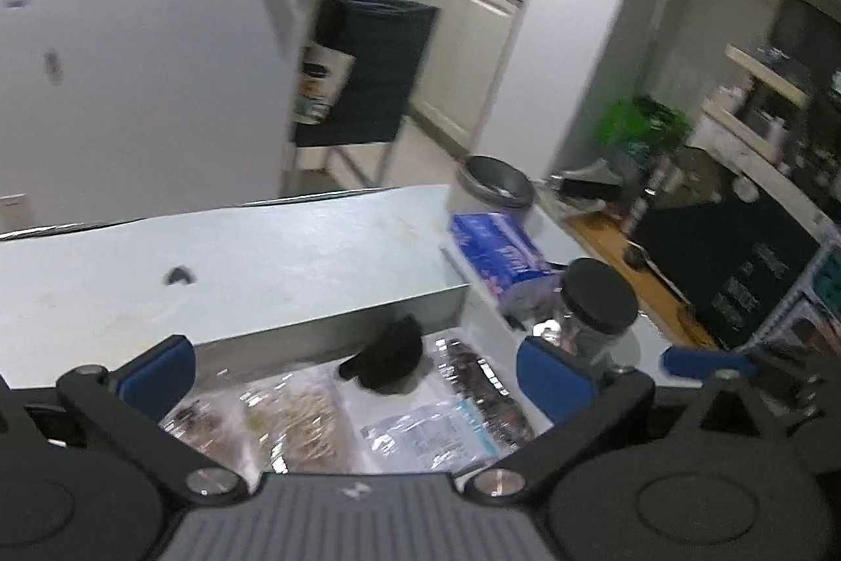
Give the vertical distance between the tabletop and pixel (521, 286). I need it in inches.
roughly 1.7 in

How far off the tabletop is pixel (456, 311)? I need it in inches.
roughly 0.8 in

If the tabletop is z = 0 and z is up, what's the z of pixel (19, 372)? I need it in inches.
roughly 0.0 in

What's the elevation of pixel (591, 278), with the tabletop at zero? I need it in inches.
roughly 3.0 in

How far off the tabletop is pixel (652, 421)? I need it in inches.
roughly 11.0 in

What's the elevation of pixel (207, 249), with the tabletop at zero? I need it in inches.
roughly 0.0 in

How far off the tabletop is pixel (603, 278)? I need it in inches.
roughly 3.0 in

